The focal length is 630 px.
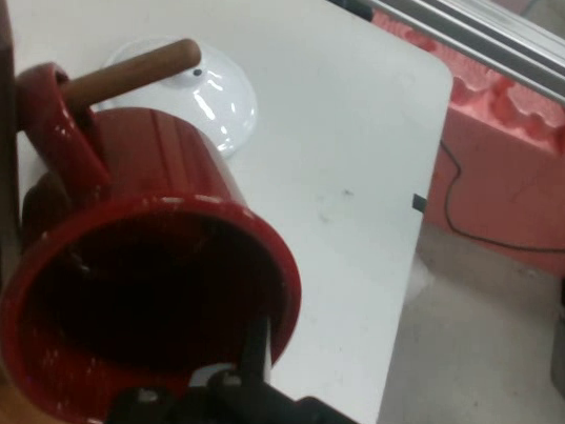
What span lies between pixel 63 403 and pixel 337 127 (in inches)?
18.17

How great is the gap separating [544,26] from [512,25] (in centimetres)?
135.2

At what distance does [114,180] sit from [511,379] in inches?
47.29

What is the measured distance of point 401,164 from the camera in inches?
25.34

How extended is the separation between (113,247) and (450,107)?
0.932 meters

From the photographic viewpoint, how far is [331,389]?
19.34 inches

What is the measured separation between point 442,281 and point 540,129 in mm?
364

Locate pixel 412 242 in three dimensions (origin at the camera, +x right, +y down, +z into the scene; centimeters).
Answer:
(12.3, 2.9, 59.5)

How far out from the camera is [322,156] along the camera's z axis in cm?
61.7

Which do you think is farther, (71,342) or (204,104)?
(204,104)

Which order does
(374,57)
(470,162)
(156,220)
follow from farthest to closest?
(470,162), (374,57), (156,220)

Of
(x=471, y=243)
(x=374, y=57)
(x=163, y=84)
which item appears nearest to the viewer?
(x=163, y=84)

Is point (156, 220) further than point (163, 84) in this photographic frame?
No

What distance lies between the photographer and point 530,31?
95.7 cm

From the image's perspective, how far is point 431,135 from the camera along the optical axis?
68.0cm

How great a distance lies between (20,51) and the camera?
0.567m

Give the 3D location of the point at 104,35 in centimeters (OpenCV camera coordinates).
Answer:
(-16.6, -16.6, 60.8)

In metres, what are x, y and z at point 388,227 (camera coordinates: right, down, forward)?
(0.100, 0.015, 0.595)

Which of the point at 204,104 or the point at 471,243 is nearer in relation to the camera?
the point at 204,104

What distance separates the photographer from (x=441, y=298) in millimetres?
1291

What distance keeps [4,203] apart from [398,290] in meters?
0.395

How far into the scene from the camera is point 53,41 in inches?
22.99

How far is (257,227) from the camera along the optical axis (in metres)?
0.211
